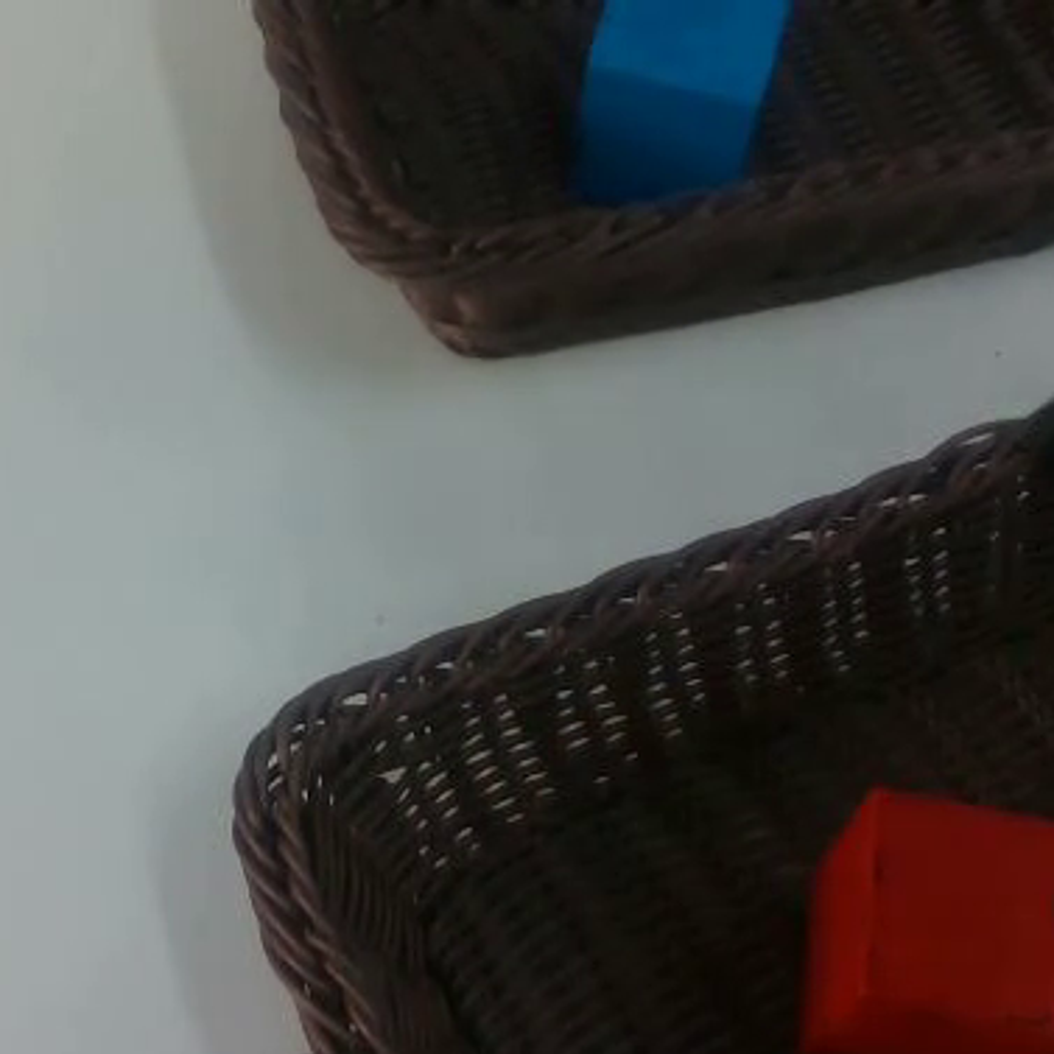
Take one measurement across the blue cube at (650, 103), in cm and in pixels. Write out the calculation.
True span ≈ 5.1 cm
Endpoints: (580, 103), (764, 103)
Span in pixels = 764 − 580 = 184 px
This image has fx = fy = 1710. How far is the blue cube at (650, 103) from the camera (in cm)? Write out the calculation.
Distance from the camera = focal length × true span ÷ span in pixels = 1710 × 5.1 ÷ 184 = 47.4 cm
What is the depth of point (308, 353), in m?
0.513
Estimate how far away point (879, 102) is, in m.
0.540
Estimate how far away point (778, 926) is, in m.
0.414
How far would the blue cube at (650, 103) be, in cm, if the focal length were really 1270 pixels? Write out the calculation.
Distance from the camera = focal length × true span ÷ span in pixels = 1270 × 5.1 ÷ 184 = 35.2 cm
